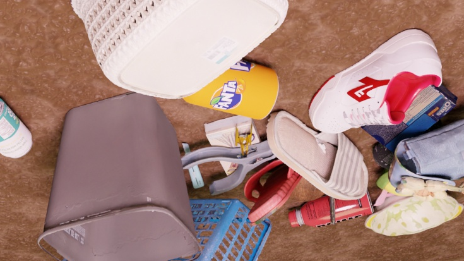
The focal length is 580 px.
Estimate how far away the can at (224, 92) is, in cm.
83.4
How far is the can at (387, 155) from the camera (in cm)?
104.7
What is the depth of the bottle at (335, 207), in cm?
123.4
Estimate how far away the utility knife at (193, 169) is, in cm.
106.5
